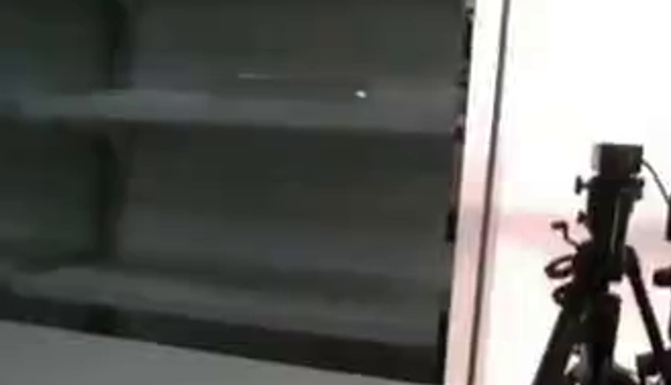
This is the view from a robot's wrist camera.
Query: Out of the point at [398, 168] and the point at [472, 182], which is closer in?
Result: The point at [472, 182] is closer.
Query: the depth at the point at [188, 149]?
Result: About 5.5 feet from the camera.
Query: From this vantage point, how far off is the point at [396, 58]?
Result: 5.0 feet, roughly.
Query: How far back is the point at [404, 349] relative to the point at [478, 113], as seen by the camera?
Result: My estimate is 1.4 feet.
Query: What's the range from the camera to the point at [247, 255]?
Result: Around 5.3 feet.
